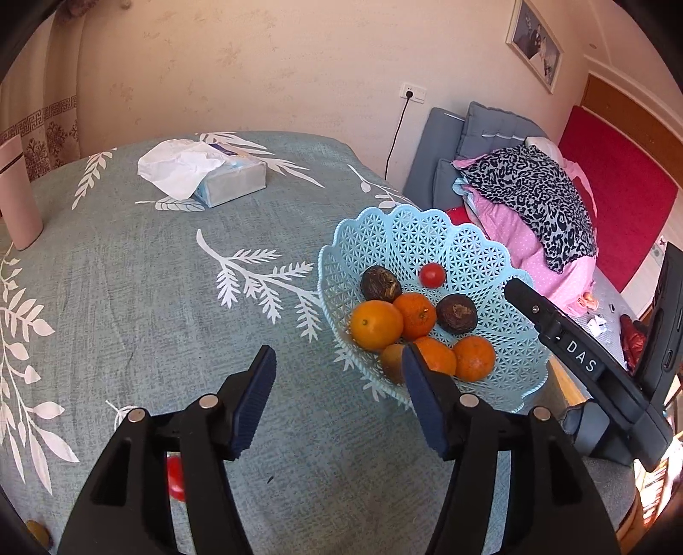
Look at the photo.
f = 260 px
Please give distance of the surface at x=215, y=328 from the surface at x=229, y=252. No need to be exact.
About 86 mm, straight-line.
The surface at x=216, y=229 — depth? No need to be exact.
I'd estimate 261 mm.
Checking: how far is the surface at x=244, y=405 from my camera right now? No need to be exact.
It's 74 mm away.
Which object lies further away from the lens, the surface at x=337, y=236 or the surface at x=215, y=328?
the surface at x=337, y=236
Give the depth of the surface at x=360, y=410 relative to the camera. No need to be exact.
169 mm, roughly.
